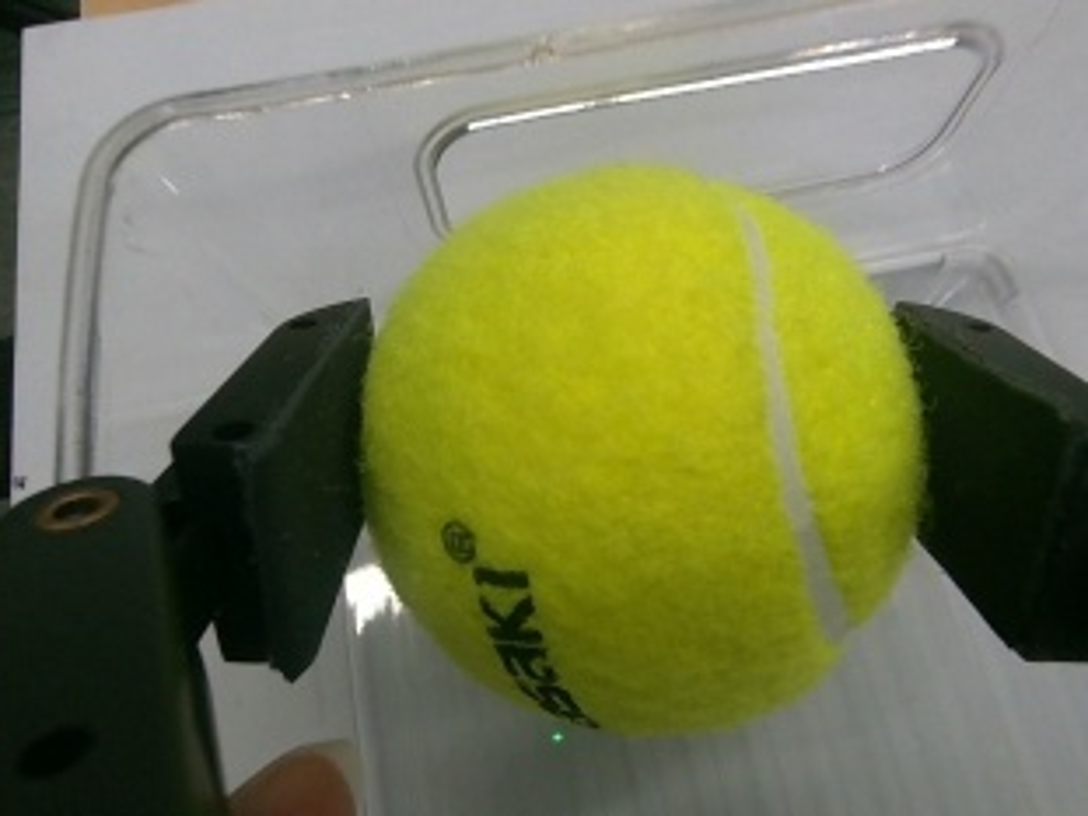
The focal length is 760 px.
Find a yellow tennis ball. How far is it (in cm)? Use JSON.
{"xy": [641, 450], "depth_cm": 7.3}
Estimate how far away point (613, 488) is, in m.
0.073
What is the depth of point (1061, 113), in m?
0.179
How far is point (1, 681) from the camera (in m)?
0.054
